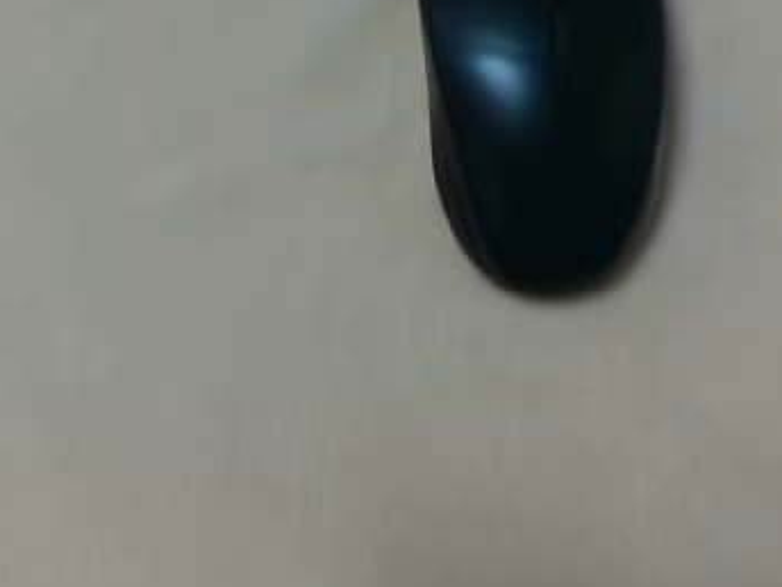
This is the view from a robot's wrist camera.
Q: Are my finger tips less than 4.6 inches off from the mouse?
A: no
